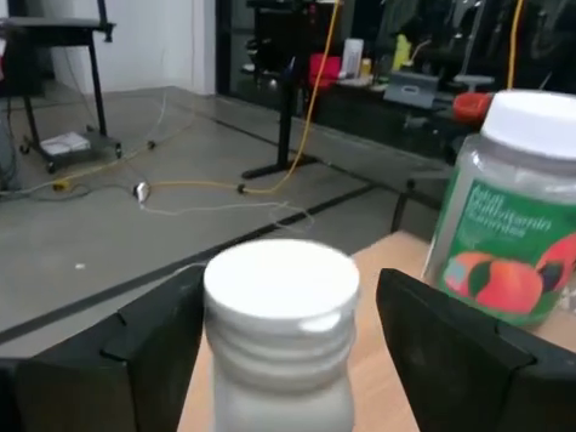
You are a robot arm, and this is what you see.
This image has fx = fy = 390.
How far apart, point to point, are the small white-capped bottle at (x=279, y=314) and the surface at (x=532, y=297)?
Approximately 0.16 meters
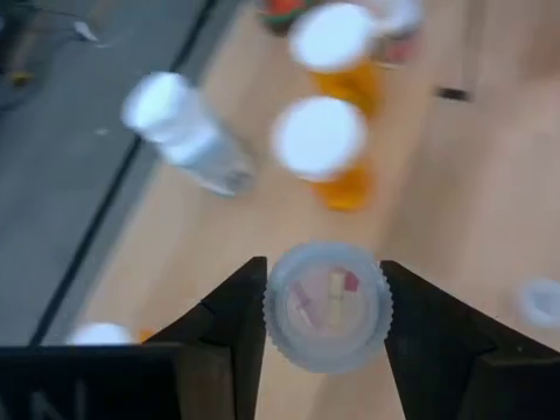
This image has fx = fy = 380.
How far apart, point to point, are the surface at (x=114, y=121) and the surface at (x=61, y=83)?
Approximately 0.49 meters
